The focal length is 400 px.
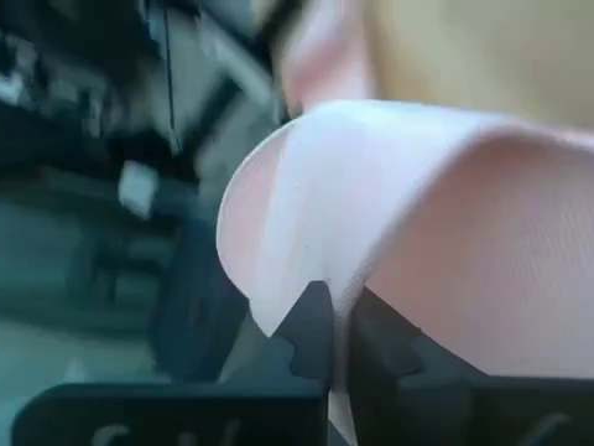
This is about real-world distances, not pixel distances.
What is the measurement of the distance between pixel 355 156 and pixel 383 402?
2.91 inches

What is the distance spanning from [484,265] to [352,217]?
6.3 cm

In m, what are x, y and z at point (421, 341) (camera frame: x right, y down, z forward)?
(0.022, 0.021, 0.070)

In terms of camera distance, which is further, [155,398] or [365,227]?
[365,227]

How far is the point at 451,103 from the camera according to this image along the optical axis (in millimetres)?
324

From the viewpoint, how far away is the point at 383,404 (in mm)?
67

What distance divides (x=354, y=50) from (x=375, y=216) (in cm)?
34.1

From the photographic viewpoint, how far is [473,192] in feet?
0.440

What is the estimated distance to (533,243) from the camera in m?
0.137

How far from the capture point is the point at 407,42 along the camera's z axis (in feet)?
1.238

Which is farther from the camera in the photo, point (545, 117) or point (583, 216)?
point (545, 117)

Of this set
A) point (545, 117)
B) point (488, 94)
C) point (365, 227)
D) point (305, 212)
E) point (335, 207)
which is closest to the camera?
point (365, 227)

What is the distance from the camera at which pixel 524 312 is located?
0.140 meters

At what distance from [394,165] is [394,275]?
0.049m

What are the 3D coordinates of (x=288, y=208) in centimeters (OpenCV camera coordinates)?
(-0.3, -0.6, 15.8)

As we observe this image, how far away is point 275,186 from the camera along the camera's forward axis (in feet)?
0.578

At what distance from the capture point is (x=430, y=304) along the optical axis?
140 millimetres
